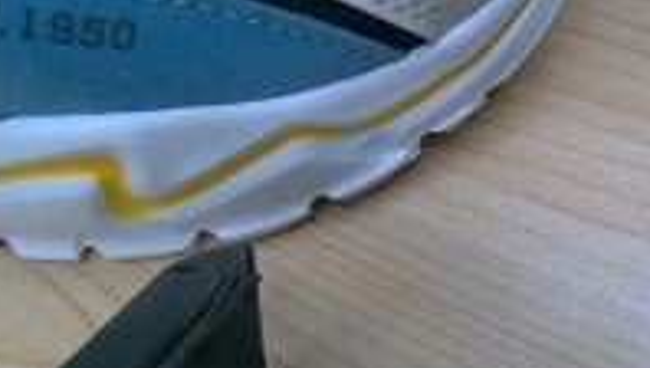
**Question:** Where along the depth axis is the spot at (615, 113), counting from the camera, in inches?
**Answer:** 4.9 inches.

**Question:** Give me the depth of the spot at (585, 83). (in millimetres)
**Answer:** 128 millimetres.

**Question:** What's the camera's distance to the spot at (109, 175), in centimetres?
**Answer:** 10.8 centimetres.

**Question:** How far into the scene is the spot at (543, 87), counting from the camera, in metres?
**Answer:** 0.129 metres.

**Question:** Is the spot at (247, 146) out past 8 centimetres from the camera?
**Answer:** Yes.

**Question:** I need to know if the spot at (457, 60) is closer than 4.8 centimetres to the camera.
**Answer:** No.

